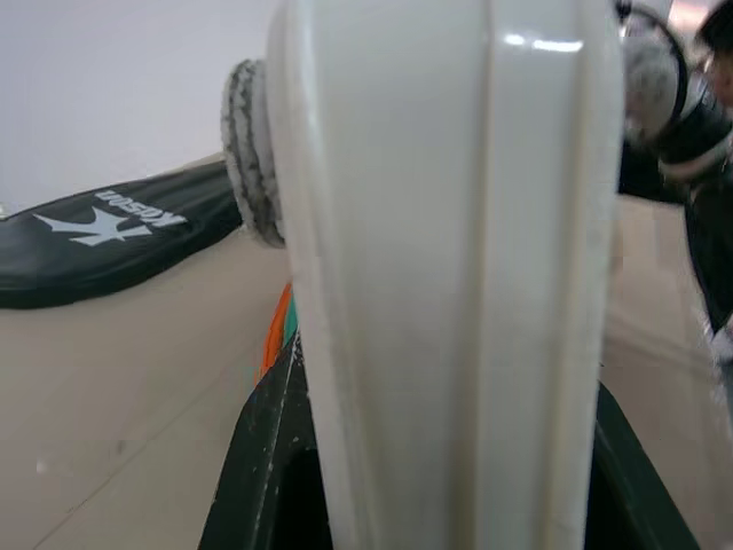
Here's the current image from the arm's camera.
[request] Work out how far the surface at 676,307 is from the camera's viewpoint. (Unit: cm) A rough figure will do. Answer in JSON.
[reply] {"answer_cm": 47}
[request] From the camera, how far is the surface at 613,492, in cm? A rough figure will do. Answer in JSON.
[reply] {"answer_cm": 6}
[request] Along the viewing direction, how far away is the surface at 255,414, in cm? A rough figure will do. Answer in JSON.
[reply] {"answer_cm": 7}
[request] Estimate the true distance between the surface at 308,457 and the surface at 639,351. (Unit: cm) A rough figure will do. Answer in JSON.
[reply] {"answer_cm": 44}
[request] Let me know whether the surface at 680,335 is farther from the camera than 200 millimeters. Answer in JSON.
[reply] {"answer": true}
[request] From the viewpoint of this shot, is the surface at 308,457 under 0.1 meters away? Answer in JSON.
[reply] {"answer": true}
